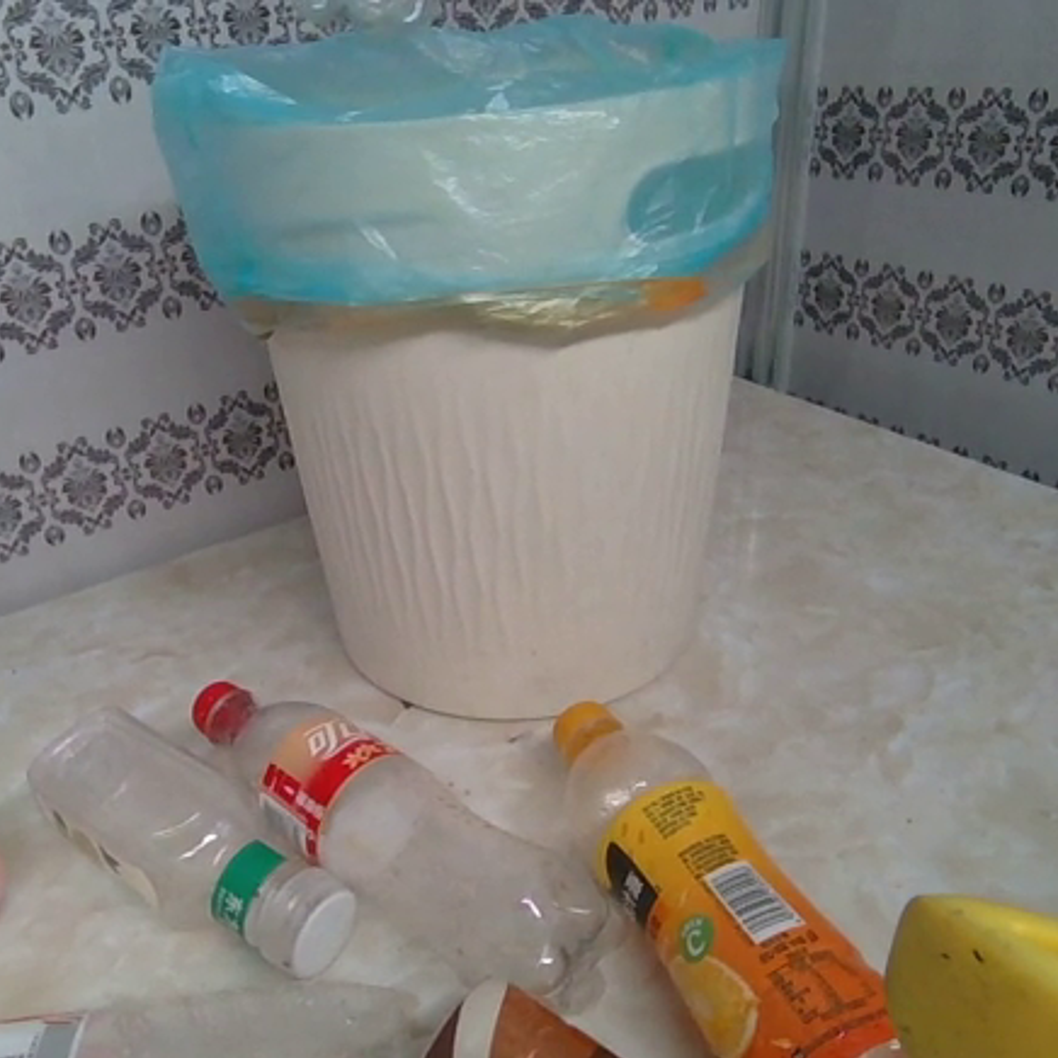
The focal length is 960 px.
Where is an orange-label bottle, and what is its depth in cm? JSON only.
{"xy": [780, 993], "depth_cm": 29.6}
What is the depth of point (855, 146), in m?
0.78
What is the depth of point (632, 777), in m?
0.39
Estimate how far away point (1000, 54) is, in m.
0.66
